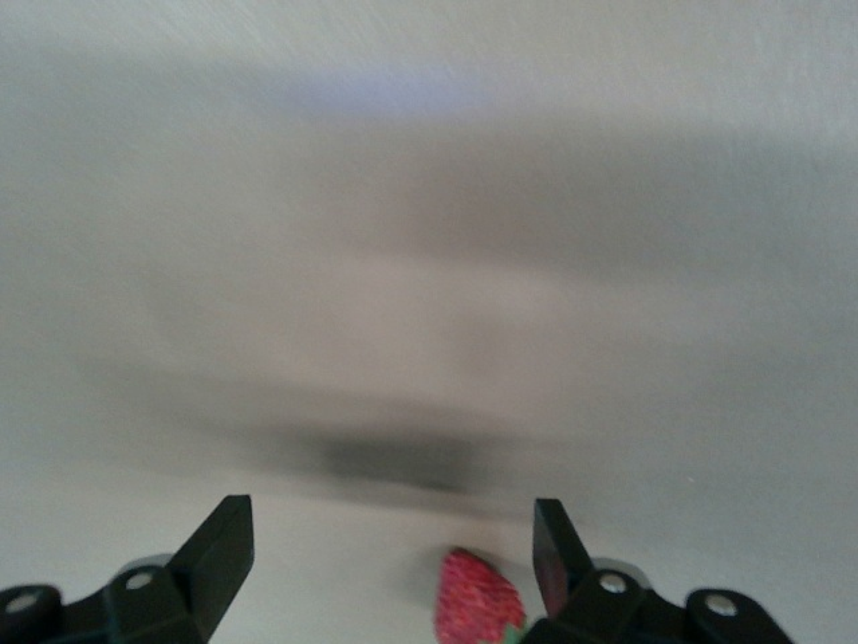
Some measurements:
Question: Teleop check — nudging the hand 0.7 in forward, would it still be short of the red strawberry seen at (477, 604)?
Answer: No

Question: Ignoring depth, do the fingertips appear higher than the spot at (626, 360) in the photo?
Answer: No

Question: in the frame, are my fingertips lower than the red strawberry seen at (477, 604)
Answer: No

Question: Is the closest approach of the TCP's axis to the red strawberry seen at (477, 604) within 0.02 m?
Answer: No

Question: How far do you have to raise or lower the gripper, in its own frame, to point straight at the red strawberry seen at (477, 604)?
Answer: 1.5 in down

